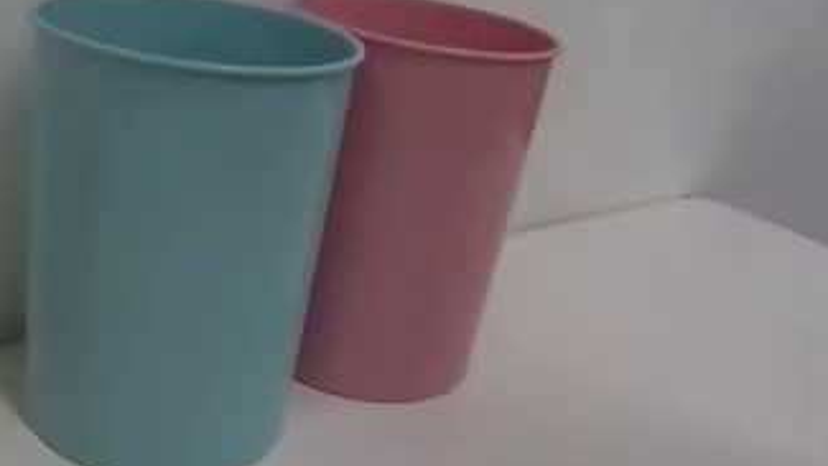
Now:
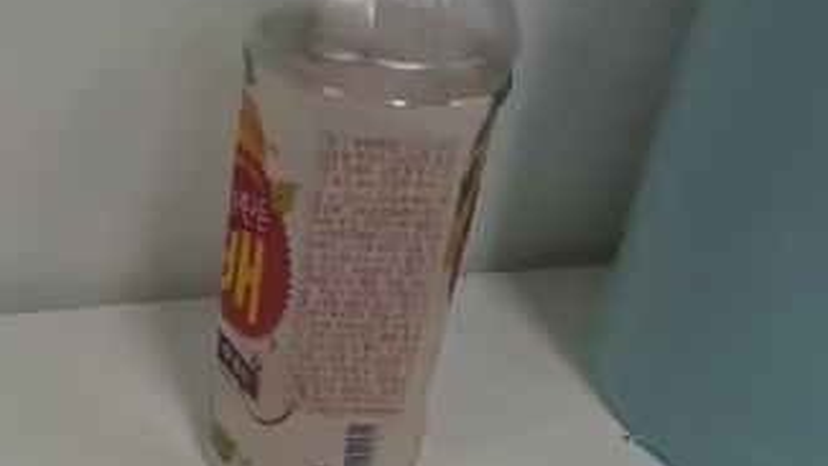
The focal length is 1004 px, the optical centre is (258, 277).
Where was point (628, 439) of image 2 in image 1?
[40, 446]
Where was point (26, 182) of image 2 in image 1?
out of view
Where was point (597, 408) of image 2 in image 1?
[23, 431]
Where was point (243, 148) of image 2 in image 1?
out of view
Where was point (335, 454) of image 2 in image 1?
out of view
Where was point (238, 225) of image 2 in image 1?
out of view
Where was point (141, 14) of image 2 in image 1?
out of view
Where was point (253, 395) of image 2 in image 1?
out of view
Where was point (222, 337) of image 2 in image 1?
out of view
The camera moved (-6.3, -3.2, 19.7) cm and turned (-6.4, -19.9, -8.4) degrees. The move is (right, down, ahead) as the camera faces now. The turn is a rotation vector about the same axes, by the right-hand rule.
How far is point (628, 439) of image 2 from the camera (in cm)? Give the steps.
In image 1: (40, 446)
Lens distortion: small
Corrected for the turn = (40, 446) rotated by (6.4, 19.9, 8.4) degrees = (379, 323)
Disparity in x = 379 − 628 = -249 px
Pixels from centre = 379 − 258 = 121 px
Depth = (focal length × move right − pixels from centre × move ahead) / disparity = (1004 × (-6.3) − 121 × 19.7) / (-249) = (-6325.2 − 2383.7) / (-249) = -8708.9 / (-249) = 35.0 cm
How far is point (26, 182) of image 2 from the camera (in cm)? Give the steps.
In image 1: out of view, so can't triangulate
Estimated depth ≈ 35.5 cm
